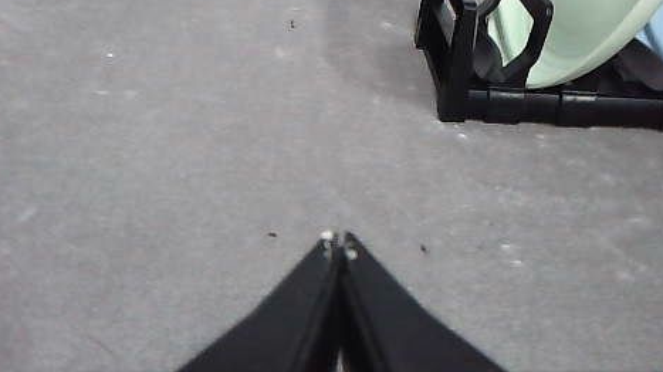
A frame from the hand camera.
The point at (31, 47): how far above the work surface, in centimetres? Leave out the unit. 0.0
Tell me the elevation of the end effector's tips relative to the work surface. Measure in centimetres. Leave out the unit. 11.7
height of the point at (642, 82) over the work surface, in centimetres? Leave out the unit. 1.5
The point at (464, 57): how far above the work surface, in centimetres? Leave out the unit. 4.2
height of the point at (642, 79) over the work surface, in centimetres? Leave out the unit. 1.6
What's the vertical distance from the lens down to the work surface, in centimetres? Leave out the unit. 21.0
